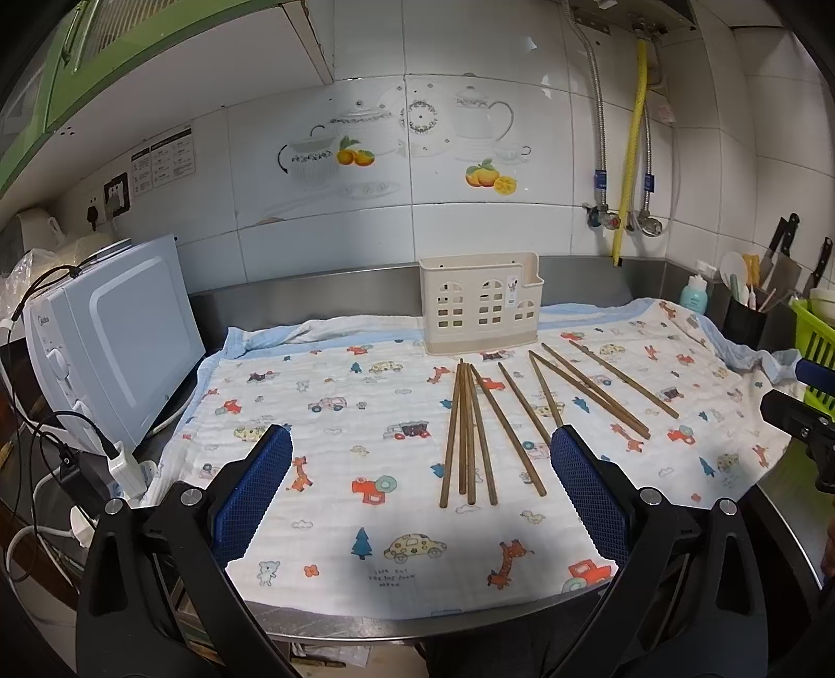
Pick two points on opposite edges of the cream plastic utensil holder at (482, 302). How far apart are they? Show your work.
Real size: about 15.4 cm
Opposite edges: (479, 255), (486, 350)
Apparent size = sqrt((486 - 479)^2 + (350 - 255)^2) = 95 px
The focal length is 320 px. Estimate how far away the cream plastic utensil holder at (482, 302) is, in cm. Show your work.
Distance = focal length * real size / apparent size = 320 * 15.4 / 95 = 51.9 cm
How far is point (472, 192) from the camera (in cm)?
54.2
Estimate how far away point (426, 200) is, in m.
0.540
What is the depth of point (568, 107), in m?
0.471
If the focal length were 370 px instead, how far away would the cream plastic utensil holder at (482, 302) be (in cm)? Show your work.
Distance = focal length * real size / apparent size = 370 * 15.4 / 95 = 60.0 cm
